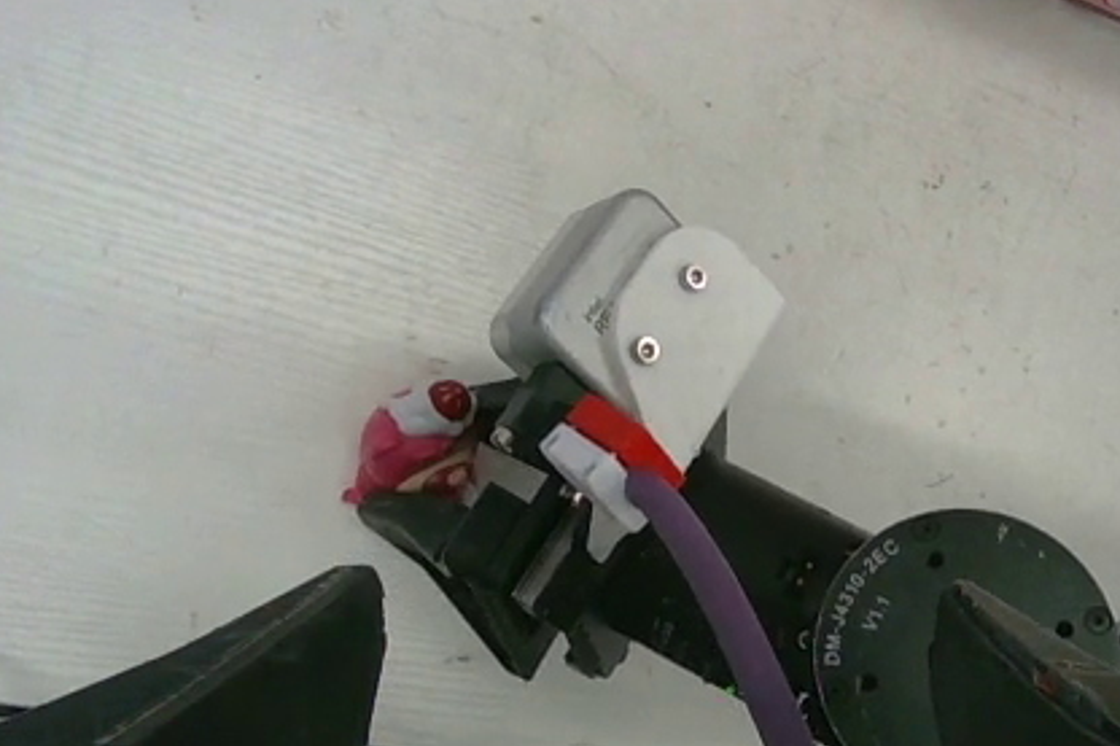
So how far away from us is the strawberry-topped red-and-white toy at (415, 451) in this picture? 32.0 cm.
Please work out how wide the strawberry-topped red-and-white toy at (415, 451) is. 3.4 cm.
